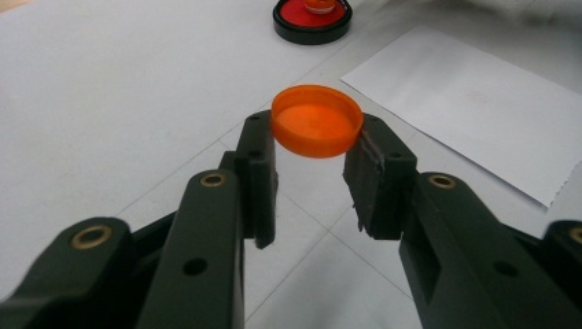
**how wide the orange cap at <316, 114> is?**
3.3 cm

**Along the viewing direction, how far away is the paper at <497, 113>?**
19.4 cm

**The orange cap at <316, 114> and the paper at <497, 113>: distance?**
14.9 cm

